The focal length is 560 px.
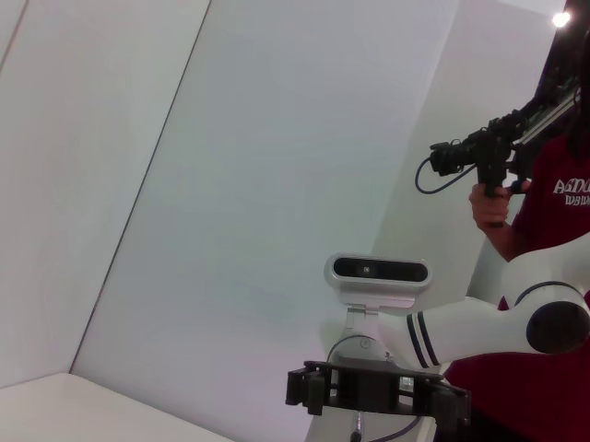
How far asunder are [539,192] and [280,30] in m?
0.620

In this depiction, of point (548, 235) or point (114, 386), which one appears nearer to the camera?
point (114, 386)

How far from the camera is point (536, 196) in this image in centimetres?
113.9

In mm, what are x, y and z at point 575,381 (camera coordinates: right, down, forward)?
(494, 273, 977)

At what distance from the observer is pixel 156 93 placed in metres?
0.837

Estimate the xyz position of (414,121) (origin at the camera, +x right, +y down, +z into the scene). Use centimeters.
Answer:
(19.9, -16.3, 89.1)

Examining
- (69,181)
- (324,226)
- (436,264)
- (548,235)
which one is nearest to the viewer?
(69,181)

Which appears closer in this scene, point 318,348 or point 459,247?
point 318,348

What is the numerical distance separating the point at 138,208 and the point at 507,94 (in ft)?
4.307

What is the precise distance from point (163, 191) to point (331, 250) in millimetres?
273

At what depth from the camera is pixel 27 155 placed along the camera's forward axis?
2.015ft

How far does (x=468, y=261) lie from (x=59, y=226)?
1.298 metres

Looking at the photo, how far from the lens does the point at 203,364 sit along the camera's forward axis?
2.811ft

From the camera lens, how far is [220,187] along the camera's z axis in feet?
2.834

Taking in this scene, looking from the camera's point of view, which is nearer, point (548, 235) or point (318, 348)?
point (318, 348)

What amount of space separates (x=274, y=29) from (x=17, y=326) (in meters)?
0.564

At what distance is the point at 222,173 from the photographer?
0.865 m

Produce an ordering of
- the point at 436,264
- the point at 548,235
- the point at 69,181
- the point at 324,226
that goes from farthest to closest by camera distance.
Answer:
the point at 436,264, the point at 548,235, the point at 324,226, the point at 69,181

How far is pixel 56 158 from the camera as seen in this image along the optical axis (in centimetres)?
66.6

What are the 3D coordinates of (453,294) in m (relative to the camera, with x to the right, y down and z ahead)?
(0.495, 0.213, 1.698)

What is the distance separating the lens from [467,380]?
113.6 cm

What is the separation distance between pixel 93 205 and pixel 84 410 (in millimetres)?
276

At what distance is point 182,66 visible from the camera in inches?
34.87
